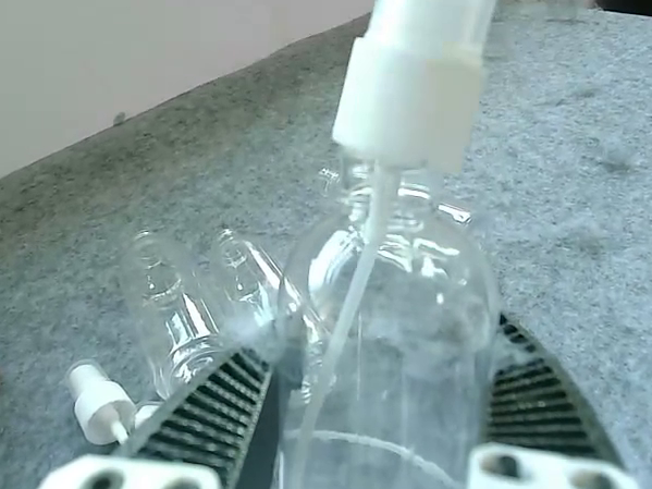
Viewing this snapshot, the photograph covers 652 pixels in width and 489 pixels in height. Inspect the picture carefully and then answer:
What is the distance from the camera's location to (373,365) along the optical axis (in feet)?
0.354

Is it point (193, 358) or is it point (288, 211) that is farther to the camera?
point (288, 211)

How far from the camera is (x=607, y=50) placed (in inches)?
18.28

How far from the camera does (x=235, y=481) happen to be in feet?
0.262

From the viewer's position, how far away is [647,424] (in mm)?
201

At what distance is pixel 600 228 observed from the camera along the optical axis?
289 millimetres

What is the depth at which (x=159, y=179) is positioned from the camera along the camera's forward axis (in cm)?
38.2

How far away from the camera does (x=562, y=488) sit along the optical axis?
0.233ft

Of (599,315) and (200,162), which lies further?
(200,162)

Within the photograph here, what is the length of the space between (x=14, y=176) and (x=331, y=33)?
0.363m

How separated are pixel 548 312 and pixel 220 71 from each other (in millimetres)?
405

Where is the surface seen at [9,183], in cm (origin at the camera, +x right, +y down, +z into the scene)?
(-25.8, -5.0, 40.0)

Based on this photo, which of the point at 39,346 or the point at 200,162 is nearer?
the point at 39,346

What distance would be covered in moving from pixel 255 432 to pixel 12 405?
208mm

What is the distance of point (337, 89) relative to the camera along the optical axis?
0.463 metres

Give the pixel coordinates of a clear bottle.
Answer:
(409, 317)

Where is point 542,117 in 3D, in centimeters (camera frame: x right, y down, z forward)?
(16.9, -9.9, 38.8)

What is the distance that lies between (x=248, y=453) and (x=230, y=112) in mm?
402
